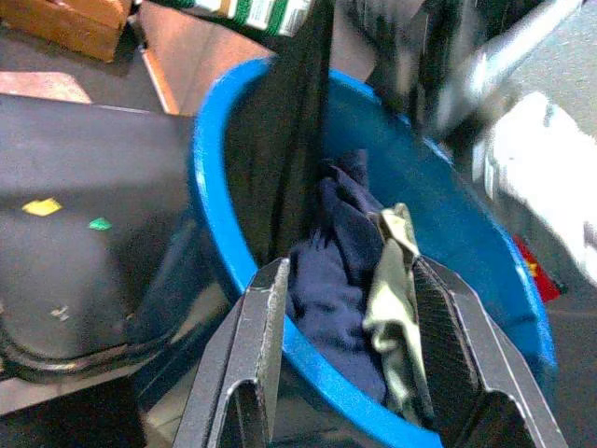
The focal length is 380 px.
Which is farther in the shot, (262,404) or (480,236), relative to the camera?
(480,236)

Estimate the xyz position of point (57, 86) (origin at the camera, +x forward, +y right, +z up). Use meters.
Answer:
(1.000, -0.673, 0.371)

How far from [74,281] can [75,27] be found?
40.91 inches

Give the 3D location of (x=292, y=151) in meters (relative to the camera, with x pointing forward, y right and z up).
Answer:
(0.267, -0.010, 0.051)

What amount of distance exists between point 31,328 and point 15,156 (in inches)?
8.50

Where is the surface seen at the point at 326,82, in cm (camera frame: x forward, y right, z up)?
(26.3, 1.4, 9.9)

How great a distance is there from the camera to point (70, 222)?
0.434m

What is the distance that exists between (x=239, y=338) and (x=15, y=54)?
1274mm

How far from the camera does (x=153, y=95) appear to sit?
4.000ft

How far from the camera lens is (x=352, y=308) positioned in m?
0.274

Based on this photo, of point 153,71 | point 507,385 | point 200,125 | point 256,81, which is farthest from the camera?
point 153,71

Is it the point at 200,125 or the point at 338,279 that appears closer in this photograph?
the point at 200,125

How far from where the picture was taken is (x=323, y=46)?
25.0 centimetres

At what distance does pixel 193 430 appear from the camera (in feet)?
0.204

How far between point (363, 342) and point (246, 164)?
14.6 centimetres

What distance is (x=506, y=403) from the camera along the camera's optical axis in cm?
6.4

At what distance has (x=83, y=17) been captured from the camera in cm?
108.2

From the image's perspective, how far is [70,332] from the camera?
0.367 metres

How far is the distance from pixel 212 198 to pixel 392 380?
0.569 feet

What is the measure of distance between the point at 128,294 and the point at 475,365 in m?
0.423

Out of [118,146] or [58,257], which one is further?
[118,146]

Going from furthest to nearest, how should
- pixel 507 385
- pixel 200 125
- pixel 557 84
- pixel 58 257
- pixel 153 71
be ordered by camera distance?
pixel 153 71, pixel 557 84, pixel 58 257, pixel 200 125, pixel 507 385

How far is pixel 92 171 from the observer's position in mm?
492
